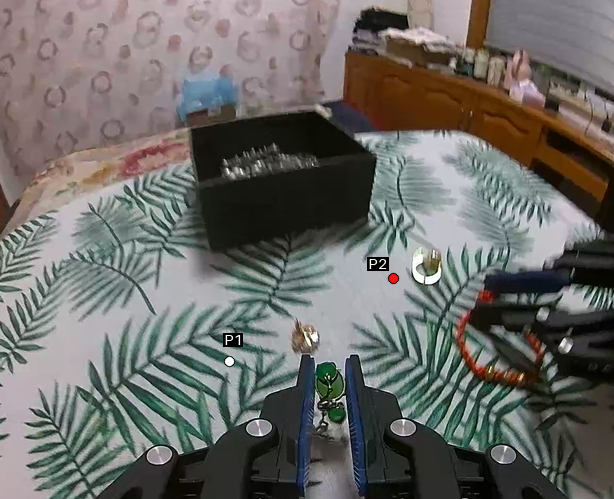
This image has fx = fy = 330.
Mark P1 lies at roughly 0.162 meters from the camera.
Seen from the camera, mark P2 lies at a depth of 0.210 meters.
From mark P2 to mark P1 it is 0.116 meters.
